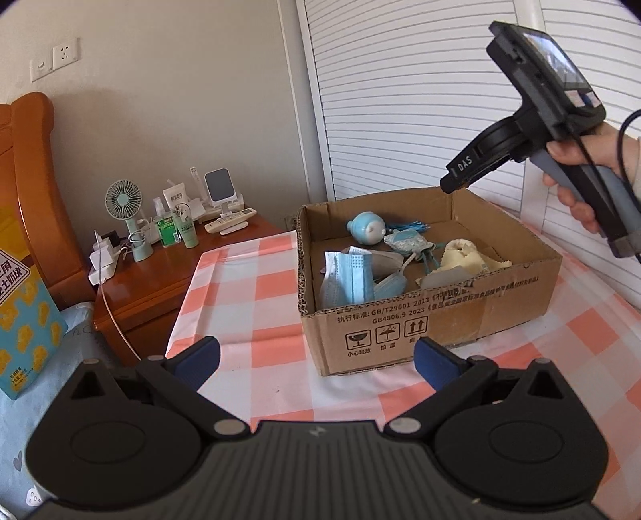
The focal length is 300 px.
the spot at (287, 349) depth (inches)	11.7
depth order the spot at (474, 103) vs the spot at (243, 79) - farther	spot at (243, 79)
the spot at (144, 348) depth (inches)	22.0
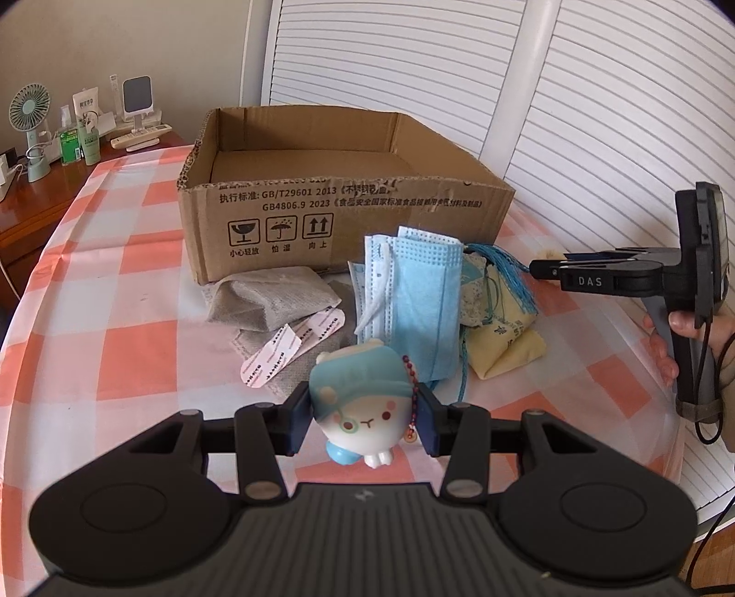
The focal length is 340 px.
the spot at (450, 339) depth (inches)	7.1
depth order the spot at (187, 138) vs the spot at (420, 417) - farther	spot at (187, 138)
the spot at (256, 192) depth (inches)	7.5
